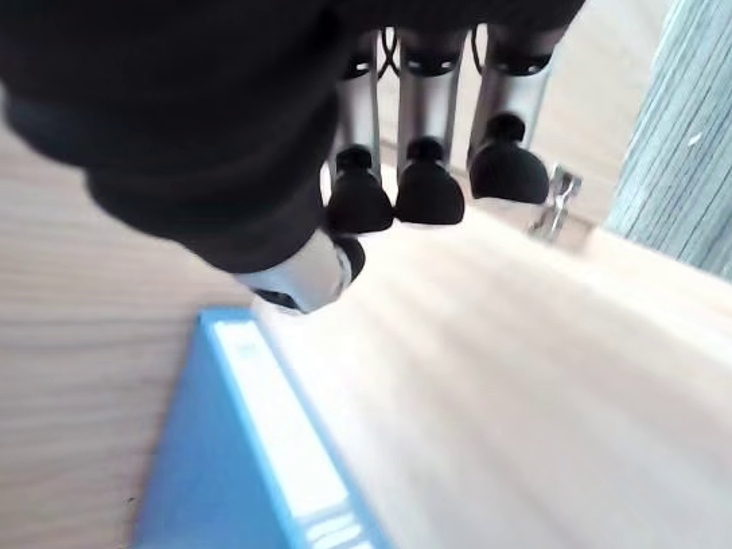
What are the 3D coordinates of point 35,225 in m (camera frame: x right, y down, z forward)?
(-0.215, -0.032, 0.264)

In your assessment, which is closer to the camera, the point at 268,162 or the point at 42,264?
the point at 268,162

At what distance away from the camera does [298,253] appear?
0.09 meters

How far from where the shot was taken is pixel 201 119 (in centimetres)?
5.4

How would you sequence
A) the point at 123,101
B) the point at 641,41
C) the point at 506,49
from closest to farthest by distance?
the point at 123,101 → the point at 506,49 → the point at 641,41

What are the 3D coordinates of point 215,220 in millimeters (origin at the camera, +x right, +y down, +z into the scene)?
(-25, -9, 68)

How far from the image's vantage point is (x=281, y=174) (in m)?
0.07

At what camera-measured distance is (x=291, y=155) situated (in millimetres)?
66

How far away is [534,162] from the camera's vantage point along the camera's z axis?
0.406 ft

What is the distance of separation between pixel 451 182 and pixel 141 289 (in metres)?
0.27

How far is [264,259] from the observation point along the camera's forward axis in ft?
0.27

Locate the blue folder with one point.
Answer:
(252, 477)

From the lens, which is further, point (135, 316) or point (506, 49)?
point (135, 316)

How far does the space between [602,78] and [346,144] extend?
48.9 cm

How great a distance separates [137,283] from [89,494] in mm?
204

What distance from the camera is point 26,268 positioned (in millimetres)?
270

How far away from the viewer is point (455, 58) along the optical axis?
130 mm

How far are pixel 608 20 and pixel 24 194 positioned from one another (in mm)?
557
